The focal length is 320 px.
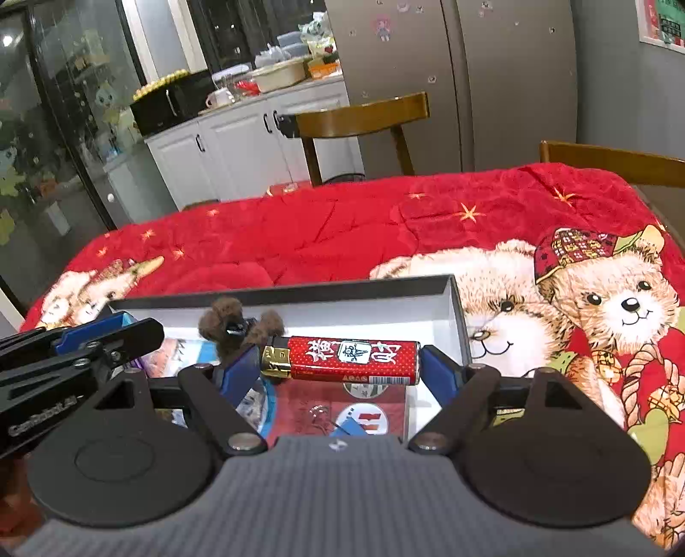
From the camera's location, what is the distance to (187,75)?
1480 mm

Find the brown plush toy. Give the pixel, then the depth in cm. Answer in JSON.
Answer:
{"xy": [233, 321], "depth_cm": 18.7}

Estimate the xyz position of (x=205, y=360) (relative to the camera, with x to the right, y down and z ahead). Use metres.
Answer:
(-0.101, 0.067, 0.222)

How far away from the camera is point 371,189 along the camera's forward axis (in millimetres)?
382

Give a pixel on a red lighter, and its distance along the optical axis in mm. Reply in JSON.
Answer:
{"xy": [343, 359], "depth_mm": 136}

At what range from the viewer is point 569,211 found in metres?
0.261

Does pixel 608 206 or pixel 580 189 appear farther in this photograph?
pixel 580 189

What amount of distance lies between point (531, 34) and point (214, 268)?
1232mm

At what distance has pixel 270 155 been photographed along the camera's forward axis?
162.3cm

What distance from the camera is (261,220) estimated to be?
0.381 meters

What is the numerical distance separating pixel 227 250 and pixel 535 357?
32.1 cm

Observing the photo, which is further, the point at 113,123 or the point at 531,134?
the point at 113,123

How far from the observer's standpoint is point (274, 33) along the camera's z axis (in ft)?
5.050

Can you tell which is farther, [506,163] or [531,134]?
[506,163]

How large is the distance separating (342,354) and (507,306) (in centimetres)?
13.7

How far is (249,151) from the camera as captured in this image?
161.8 cm

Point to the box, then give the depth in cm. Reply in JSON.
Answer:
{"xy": [456, 326], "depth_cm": 17.6}

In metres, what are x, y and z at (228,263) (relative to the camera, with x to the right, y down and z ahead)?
(-0.120, -0.009, 0.332)

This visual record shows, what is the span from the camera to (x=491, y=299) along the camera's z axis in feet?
0.700

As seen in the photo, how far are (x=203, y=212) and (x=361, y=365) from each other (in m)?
0.402
